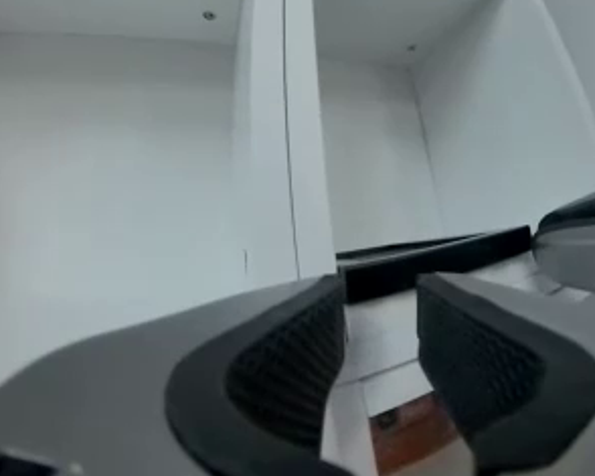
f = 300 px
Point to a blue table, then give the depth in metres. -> This photo doesn't show any blue table.
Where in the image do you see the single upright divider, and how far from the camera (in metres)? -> (x=278, y=65), 0.12m
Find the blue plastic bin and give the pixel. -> I can't answer that: there isn't a blue plastic bin in the photo.
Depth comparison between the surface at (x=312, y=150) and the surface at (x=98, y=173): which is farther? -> the surface at (x=98, y=173)
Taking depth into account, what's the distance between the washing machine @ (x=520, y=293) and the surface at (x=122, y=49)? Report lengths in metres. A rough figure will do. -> I can't answer that: there isn't a washing machine in the photo.
